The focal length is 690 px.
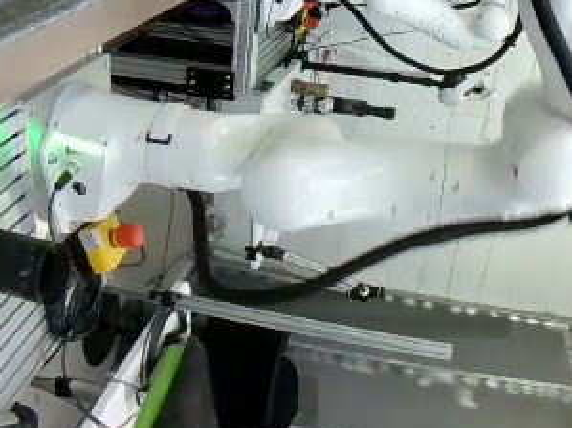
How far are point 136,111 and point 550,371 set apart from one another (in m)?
3.507

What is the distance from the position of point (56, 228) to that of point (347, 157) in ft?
1.461

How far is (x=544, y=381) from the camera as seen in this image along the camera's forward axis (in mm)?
3707

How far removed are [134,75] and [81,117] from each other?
4.068 feet

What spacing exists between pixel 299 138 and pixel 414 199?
0.161m

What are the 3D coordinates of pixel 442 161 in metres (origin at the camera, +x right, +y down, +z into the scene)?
(0.185, -0.062, 0.803)

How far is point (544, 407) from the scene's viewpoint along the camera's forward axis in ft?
11.525

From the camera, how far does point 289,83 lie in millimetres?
2339

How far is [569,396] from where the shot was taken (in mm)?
3600

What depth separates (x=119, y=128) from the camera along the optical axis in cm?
90.0

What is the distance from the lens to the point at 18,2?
20.55 inches

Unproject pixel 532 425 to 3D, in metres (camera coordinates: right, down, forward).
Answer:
(1.285, 1.140, 3.404)

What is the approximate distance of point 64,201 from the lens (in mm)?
958

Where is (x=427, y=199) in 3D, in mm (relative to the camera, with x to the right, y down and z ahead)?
(166, -16, 803)

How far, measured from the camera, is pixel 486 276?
4054mm

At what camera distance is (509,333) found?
406.5 centimetres

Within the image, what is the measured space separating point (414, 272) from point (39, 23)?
3.837m
